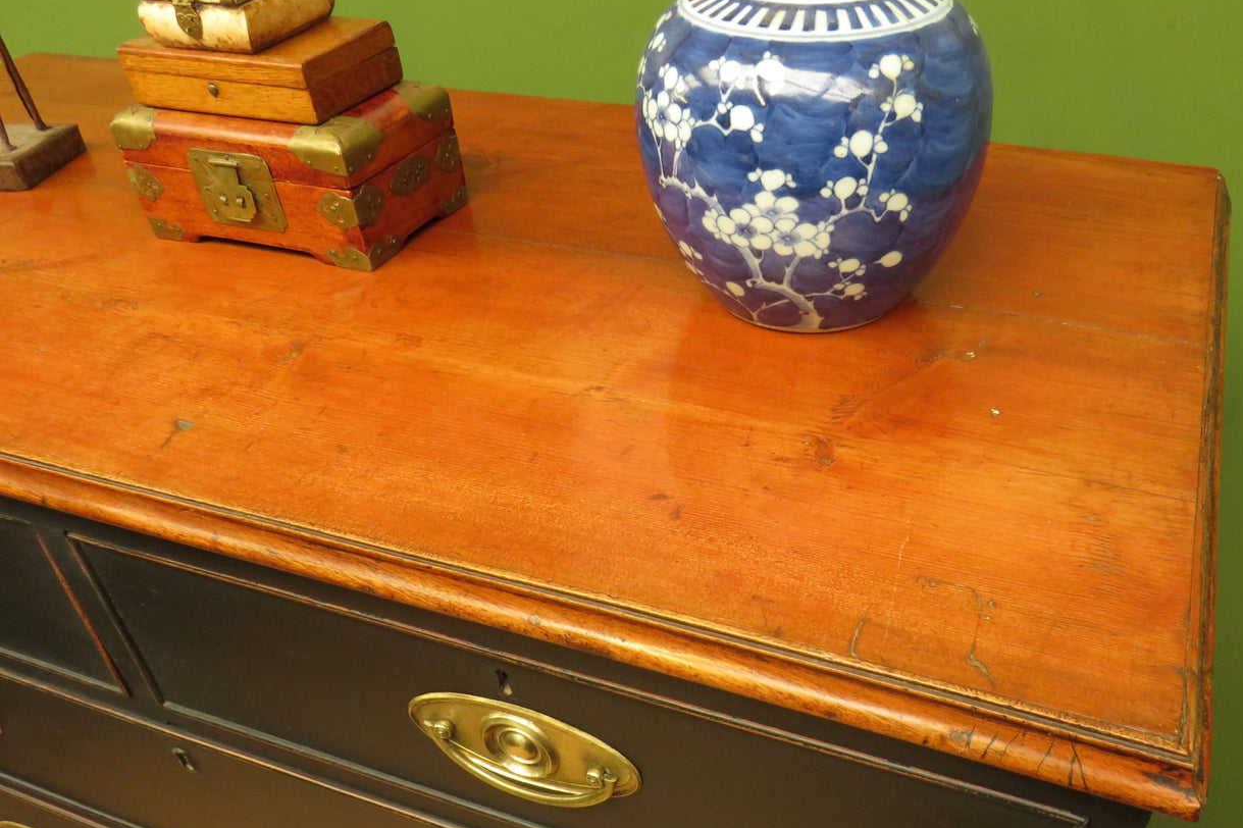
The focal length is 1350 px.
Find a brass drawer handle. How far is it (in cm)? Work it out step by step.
Position in the image: (525, 752)
Opposite edges: (410, 708), (634, 790)
Apparent size = √((634 − 410)² + (790 − 708)²) = 239 px
Actual size ≈ 11.7 cm
Depth = focal length × actual size / apparent size = 1350 × 11.7 / 239 = 66.1 cm
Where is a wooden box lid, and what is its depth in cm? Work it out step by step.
Position in the image: (297, 145)
Opposite edges: (113, 142), (450, 126)
Apparent size = √((450 − 113)² + (142 − 126)²) = 337 px
Actual size ≈ 18.9 cm
Depth = focal length × actual size / apparent size = 1350 × 18.9 / 337 = 75.7 cm
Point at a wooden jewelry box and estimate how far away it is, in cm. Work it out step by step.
Position in the image: (301, 174)
Opposite edges: (130, 176), (463, 174)
Apparent size = √((463 − 130)² + (176 − 174)²) = 333 px
Actual size ≈ 19.0 cm
Depth = focal length × actual size / apparent size = 1350 × 19.0 / 333 = 77.0 cm
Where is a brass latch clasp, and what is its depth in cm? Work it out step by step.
Position in the image: (238, 189)
Opposite edges: (189, 152), (285, 227)
Apparent size = √((285 − 189)² + (227 − 152)²) = 122 px
Actual size ≈ 6.9 cm
Depth = focal length × actual size / apparent size = 1350 × 6.9 / 122 = 76.4 cm
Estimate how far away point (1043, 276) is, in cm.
75.0
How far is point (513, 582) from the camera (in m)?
0.573
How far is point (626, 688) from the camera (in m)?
0.605
